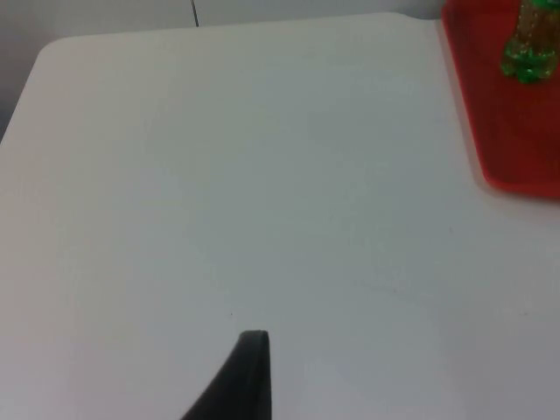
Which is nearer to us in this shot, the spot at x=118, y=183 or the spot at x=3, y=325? The spot at x=3, y=325.
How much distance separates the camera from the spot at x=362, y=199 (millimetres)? About 522 mm.
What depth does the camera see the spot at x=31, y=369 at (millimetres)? About 426 mm.
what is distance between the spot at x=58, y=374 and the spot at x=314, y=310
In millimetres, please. About 208 mm.
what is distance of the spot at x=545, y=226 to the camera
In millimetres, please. About 490 mm.
